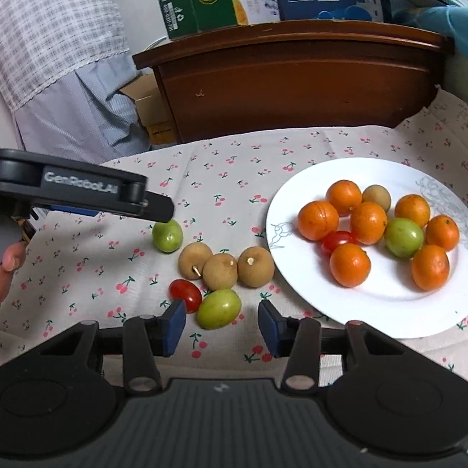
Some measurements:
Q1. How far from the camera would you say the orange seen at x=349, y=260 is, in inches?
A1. It's roughly 6.3in from the lens.

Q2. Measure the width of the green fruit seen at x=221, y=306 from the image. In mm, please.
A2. About 23mm, judging by the image.

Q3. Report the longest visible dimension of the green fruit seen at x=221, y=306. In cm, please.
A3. 3.3cm, roughly.

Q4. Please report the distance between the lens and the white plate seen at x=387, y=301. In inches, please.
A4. 6.1in or so.

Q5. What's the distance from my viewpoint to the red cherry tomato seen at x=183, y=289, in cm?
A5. The depth is 18.7cm.

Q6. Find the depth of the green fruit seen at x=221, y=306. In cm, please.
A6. About 16.9cm from the camera.

